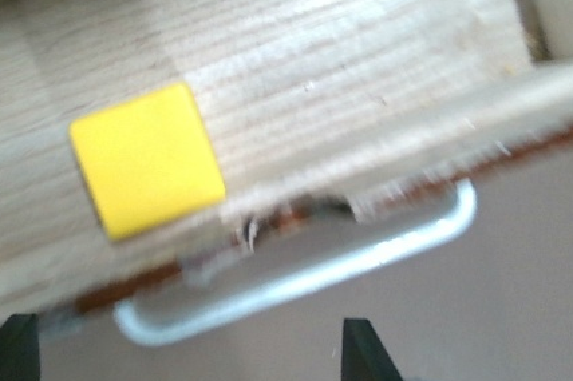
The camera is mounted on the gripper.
To line the gripper up with the yellow block, it should move 2cm to the left and 5cm up.
From the fingertips, the distance to the handle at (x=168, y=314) comes to 8cm.
